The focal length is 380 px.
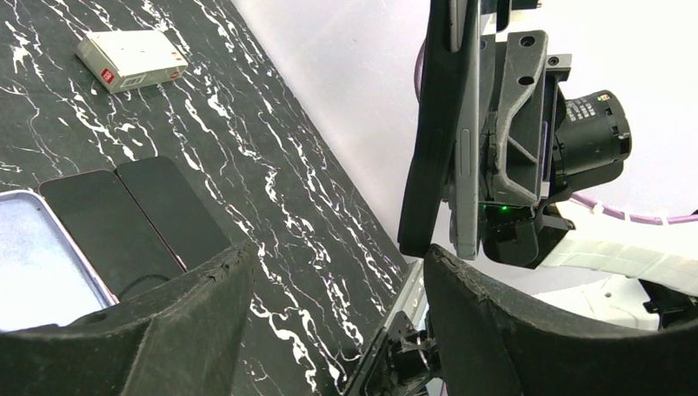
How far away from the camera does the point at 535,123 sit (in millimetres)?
211

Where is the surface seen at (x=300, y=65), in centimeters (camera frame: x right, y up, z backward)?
(-10.1, 27.3, -77.9)

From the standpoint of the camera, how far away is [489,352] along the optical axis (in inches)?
3.23

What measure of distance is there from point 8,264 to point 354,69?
61.9 cm

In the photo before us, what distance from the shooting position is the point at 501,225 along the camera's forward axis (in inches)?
12.50

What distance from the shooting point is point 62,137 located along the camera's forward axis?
345 mm

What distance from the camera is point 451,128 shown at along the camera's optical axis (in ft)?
0.372

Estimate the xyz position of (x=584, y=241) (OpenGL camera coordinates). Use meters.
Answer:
(0.213, -0.039, -0.339)

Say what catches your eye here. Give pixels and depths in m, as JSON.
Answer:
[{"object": "phone", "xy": [466, 124], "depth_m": 0.118}, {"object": "case", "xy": [109, 221], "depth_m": 0.333}, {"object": "white box", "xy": [130, 58], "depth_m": 0.416}]

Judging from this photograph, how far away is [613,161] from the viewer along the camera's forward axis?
28.3 cm

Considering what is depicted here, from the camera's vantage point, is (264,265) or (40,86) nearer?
(40,86)

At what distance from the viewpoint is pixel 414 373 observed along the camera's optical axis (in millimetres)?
510

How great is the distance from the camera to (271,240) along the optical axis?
19.49 inches

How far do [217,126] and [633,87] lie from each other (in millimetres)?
631

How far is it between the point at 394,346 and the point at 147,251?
1.171ft

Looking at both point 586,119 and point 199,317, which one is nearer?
point 199,317

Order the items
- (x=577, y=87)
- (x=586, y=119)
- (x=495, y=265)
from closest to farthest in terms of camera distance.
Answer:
(x=586, y=119) → (x=577, y=87) → (x=495, y=265)

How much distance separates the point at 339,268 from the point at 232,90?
0.331 metres
